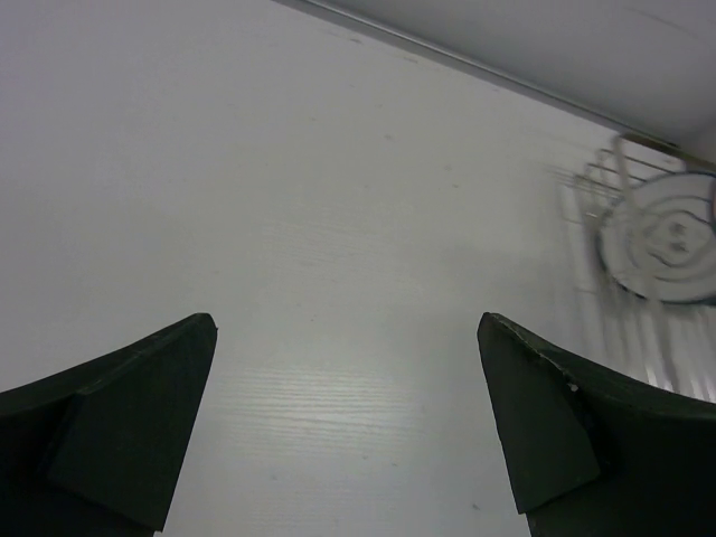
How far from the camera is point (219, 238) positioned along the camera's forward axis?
40.5 cm

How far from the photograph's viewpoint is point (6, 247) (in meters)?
0.338

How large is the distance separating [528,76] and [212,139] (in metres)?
0.530

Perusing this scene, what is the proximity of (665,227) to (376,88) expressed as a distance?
1.372ft

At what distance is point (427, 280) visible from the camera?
1.582 feet

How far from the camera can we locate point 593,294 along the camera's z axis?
580 mm

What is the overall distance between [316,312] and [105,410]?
0.334 m

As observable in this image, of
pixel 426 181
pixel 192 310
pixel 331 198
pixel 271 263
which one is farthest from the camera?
pixel 426 181

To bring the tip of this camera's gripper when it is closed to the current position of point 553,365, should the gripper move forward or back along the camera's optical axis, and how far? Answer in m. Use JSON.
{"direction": "back", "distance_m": 0.055}

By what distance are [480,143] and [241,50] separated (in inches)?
12.56

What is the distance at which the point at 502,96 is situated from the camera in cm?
63.6

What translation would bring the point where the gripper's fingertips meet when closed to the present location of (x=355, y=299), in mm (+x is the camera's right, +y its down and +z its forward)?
(0, 8, 291)

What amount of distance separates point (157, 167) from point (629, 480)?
42.9 centimetres

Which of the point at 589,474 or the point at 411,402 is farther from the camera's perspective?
the point at 411,402

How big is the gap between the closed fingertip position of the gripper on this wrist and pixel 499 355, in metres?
0.052

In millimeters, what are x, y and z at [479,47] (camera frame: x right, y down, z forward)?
(180, -346, 661)

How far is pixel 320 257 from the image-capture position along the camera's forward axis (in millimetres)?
440

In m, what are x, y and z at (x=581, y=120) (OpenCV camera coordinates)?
(0.355, -0.249, 0.697)

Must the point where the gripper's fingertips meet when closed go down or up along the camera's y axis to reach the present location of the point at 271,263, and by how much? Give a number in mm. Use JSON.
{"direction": "up", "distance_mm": 27}

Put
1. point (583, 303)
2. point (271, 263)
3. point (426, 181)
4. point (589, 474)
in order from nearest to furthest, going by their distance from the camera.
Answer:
point (589, 474) < point (271, 263) < point (426, 181) < point (583, 303)

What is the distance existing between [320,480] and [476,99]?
0.523m

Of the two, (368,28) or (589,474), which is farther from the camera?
(368,28)

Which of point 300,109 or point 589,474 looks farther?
point 300,109

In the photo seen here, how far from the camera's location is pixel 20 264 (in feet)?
1.108

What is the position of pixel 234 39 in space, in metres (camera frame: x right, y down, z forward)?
(-0.141, -0.261, 0.482)

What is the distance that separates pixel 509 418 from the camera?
12.0 centimetres

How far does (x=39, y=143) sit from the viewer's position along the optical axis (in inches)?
14.59
